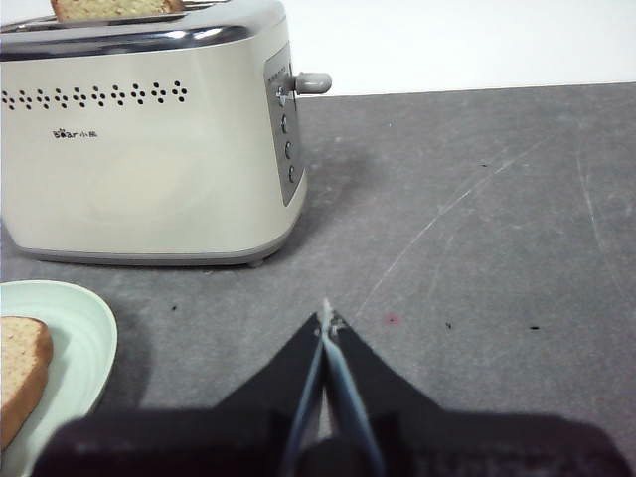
What's the as-the-crow-flies distance from pixel [376, 363] to pixel [212, 45]?
A: 235 mm
B: 108 mm
C: 509 mm
D: 50 mm
A
I'd like the distance from the camera to pixel [212, 45].
A: 268 mm
B: 142 mm
A
Which is at less depth: pixel [123, 98] or pixel [376, 363]?
A: pixel [376, 363]
B: pixel [123, 98]
A
quick q: pixel [367, 400] farther from cam than pixel [426, 346]?
A: Yes
B: No
B
Depth estimate for pixel [288, 242], please.
A: 387 mm
B: 561 mm
C: 813 mm
D: 267 mm
A
Pixel [367, 400] and pixel [426, 346]: distance?
A: 206 mm
B: 104 mm
A
